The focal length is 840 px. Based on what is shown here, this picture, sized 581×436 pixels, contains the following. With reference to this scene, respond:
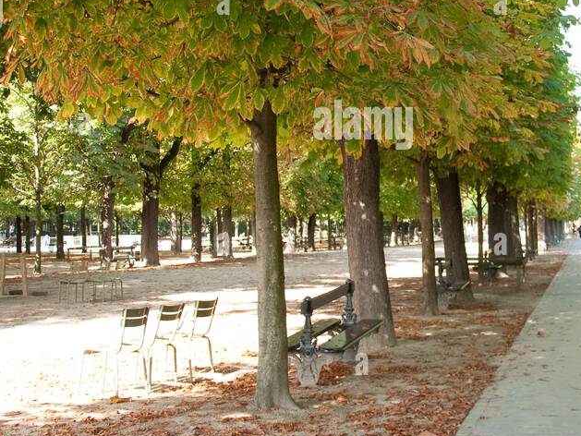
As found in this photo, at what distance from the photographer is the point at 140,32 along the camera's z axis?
7.93 meters

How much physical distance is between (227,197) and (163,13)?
3797 cm

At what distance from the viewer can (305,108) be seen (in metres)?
8.57

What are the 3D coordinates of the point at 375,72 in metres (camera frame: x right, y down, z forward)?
(0.81, -1.39, 7.95)

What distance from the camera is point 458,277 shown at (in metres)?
22.4

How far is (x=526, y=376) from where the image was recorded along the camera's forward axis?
35.2ft

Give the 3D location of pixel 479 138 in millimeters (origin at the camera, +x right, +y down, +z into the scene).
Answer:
(3491, -1470, 15250)

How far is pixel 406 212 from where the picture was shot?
57417 millimetres

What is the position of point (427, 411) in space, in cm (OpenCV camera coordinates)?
(147, 206, 905)

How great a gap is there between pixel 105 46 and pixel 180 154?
1414 inches

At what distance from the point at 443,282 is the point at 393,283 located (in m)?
7.93

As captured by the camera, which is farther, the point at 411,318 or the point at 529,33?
the point at 411,318

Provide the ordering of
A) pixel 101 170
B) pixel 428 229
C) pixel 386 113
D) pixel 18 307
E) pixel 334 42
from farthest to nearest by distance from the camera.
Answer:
pixel 101 170
pixel 18 307
pixel 428 229
pixel 386 113
pixel 334 42

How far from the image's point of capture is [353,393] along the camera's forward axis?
10.1 metres

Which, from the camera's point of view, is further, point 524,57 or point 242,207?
point 242,207

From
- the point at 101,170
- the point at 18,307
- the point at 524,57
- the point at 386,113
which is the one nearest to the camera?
the point at 386,113

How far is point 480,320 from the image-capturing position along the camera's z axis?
1755 cm

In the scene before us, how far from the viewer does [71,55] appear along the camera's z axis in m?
8.04

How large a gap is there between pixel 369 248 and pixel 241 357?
9.06 ft

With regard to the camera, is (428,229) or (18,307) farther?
(18,307)

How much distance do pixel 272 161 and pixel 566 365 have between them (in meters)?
5.42

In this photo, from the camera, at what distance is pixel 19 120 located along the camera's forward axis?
130 ft

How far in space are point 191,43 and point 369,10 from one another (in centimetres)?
179
